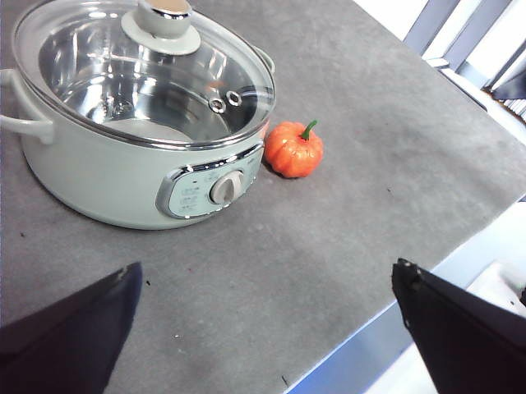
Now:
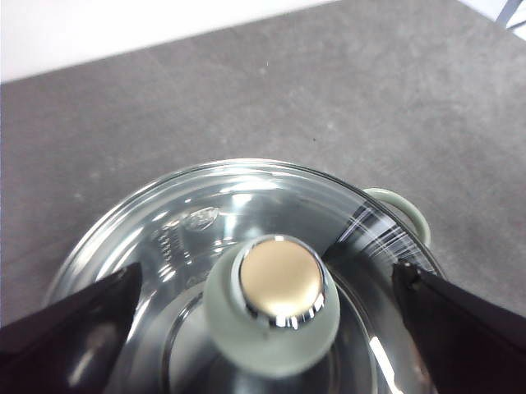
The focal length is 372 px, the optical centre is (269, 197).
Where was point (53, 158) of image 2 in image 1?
[10, 15]
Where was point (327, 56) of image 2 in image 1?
[246, 11]
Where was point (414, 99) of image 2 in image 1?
[306, 52]
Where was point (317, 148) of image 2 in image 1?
hidden
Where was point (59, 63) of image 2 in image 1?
out of view
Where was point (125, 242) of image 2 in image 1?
[70, 16]
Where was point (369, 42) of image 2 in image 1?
[282, 12]
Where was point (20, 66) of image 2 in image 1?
out of view
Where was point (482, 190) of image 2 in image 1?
[339, 110]
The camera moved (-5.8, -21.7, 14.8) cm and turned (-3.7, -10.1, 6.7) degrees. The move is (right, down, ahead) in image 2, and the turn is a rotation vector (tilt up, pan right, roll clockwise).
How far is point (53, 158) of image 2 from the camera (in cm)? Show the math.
In image 1: (10, 15)
Lens distortion: small
Without the rotation = (10, 15) rotated by (3.7, 10.1, -6.7) degrees = (73, 31)
Shift in y = 31 - 158 = -127 px
Pixels from centre = 31 - 197 = -166 px
Depth = (focal length * move down - pixels from centre * move ahead) / shift = (372 * (-21.7) - (-166) * 14.8) / (-127) = (-8072.4 - (-2456.8)) / (-127) = -5615.6 / (-127) = 44.2 cm
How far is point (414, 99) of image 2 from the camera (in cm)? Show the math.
In image 1: (306, 52)
Lens distortion: small
Without the rotation = (306, 52) rotated by (3.7, 10.1, -6.7) degrees = (356, 11)
Shift in y = 11 - 99 = -88 px
Pixels from centre = 11 - 197 = -186 px
Depth = (focal length * move down - pixels from centre * move ahead) / shift = (372 * (-21.7) - (-186) * 14.8) / (-88) = (-8072.4 - (-2752.8)) / (-88) = -5319.6 / (-88) = 60.5 cm
